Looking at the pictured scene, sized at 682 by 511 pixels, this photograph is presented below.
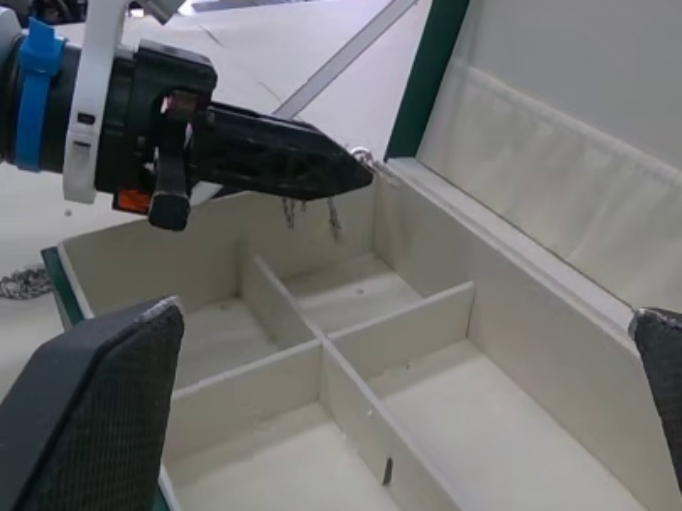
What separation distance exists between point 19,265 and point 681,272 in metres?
0.32

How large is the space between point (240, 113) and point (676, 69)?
0.16 meters

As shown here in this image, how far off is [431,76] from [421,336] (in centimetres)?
13.2

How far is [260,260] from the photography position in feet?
0.99

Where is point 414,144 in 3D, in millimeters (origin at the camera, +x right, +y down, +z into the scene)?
(38, -57, 346)

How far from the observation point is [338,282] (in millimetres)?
339

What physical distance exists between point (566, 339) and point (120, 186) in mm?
177

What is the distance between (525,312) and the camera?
0.882 ft

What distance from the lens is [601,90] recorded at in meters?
0.26

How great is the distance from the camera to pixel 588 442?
25.2cm

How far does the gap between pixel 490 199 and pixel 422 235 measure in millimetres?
36

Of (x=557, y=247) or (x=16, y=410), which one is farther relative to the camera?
(x=557, y=247)

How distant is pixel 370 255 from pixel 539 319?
0.371 ft

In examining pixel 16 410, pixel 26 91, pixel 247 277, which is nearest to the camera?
pixel 16 410

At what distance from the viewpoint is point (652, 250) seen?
0.24 metres

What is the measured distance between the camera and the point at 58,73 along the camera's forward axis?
227mm

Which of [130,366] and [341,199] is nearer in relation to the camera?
[130,366]

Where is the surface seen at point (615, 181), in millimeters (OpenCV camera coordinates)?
(107, -29, 256)

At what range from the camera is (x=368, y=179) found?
287mm

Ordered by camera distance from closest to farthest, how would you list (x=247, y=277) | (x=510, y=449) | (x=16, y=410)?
(x=16, y=410)
(x=510, y=449)
(x=247, y=277)

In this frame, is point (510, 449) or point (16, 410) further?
point (510, 449)

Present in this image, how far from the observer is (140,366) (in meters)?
0.08

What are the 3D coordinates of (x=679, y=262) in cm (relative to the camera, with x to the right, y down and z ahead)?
(12.3, 0.3, 23.5)
